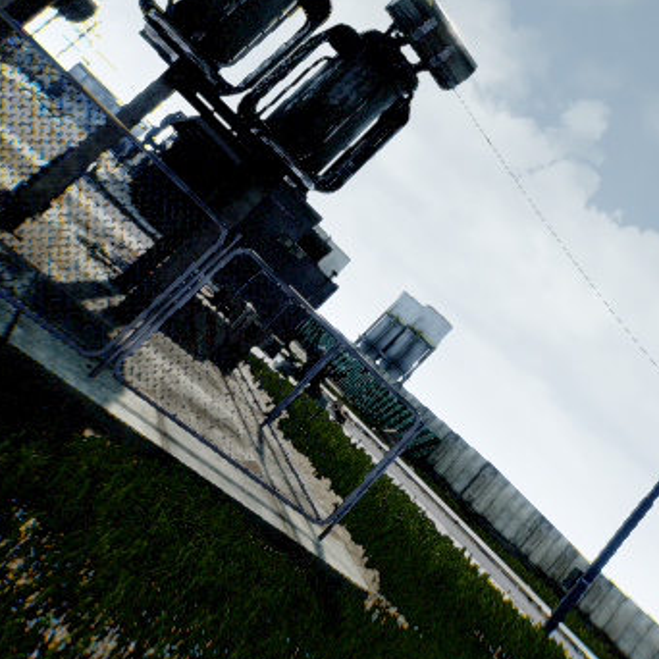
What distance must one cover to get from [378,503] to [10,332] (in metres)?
8.21

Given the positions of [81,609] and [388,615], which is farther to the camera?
[388,615]

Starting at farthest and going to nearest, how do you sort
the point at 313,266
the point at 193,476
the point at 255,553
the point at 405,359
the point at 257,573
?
1. the point at 405,359
2. the point at 313,266
3. the point at 193,476
4. the point at 255,553
5. the point at 257,573

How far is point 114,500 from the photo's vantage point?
530 centimetres

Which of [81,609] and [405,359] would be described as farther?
[405,359]

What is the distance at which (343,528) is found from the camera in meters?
10.7

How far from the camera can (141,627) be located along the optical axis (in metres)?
4.23

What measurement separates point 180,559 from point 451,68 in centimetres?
885

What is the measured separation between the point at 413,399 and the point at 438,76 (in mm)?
40200

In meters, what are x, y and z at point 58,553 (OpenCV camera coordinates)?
(-1.62, 1.37, 4.30)

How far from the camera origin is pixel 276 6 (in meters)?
10.2

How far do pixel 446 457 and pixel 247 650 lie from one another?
127 feet

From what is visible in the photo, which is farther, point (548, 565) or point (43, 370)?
point (548, 565)

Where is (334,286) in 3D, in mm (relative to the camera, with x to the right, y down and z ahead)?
(599, -2948, 40245)

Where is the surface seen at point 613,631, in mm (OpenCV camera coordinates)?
(18632, 19501, 39055)

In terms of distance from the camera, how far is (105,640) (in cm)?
418

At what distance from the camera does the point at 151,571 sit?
4767 millimetres

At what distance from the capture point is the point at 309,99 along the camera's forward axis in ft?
34.3

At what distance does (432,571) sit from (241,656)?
677 centimetres

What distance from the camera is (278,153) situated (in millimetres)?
10981

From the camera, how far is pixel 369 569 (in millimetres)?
9874

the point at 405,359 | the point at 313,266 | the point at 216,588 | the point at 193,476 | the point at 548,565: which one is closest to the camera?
the point at 216,588

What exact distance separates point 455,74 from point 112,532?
898 cm
